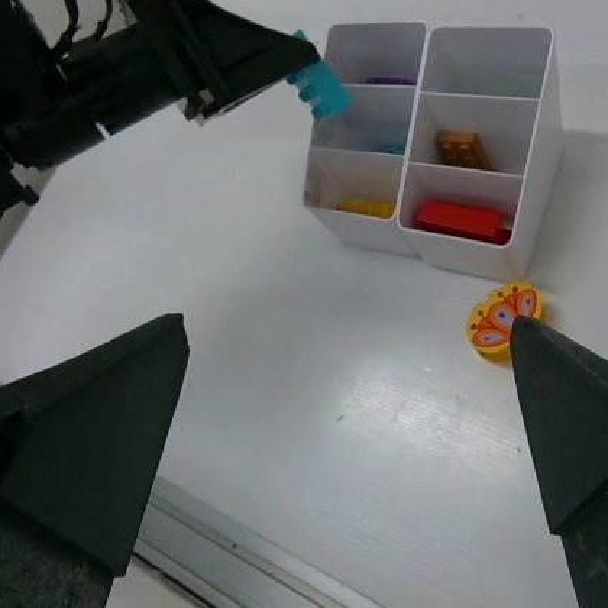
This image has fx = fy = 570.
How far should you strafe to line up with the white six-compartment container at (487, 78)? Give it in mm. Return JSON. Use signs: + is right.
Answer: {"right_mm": 100}
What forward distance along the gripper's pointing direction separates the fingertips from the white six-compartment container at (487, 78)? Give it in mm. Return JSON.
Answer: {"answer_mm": 330}
